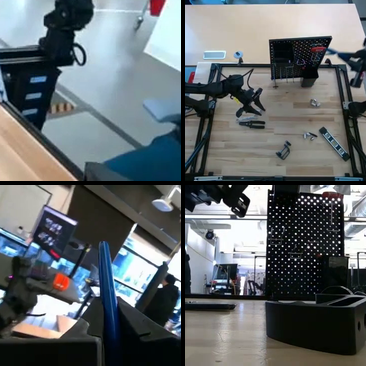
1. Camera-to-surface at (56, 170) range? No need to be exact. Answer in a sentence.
Relative to the camera, the surface at (56, 170) sits at a depth of 52cm.
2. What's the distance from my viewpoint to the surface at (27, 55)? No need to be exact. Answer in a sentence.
From the viewpoint of this photo, the surface at (27, 55) is 82cm away.
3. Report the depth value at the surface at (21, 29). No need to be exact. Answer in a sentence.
The range from the camera to the surface at (21, 29) is 310cm.
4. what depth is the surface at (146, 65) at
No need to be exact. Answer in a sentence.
Along the camera's viewing axis, the surface at (146, 65) is 355cm out.
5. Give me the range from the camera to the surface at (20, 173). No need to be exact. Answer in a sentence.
The image puts the surface at (20, 173) at a depth of 49cm.
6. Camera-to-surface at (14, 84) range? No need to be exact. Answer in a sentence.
The image puts the surface at (14, 84) at a depth of 78cm.
